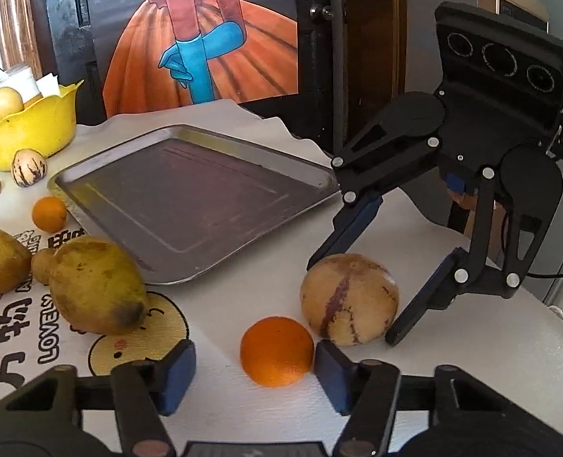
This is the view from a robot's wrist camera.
<question>Of the two, point column 170, row 180 and point column 405, row 106, which is closest to the camera?</question>
<answer>Point column 405, row 106, it seems.</answer>
<question>Of the two, point column 473, row 281 and point column 267, row 197, which is closest to the camera?</question>
<answer>Point column 473, row 281, it seems.</answer>
<question>Of the two, point column 317, row 157 and point column 145, row 395, which is closest to the camera?</question>
<answer>Point column 145, row 395, it seems.</answer>
<question>Next, the distance between point column 341, row 423 and point column 170, row 180. [inches] A rough figure will do.</question>
<answer>~12 inches</answer>
<question>Report the depth value at point column 341, row 423. [inches] A rough figure will do.</question>
<answer>I'd say 5 inches.</answer>
<question>What is the true 3D distance from point column 267, row 197 to point column 405, row 106 (inches)? A rough figure will do.</question>
<answer>Around 6 inches.</answer>
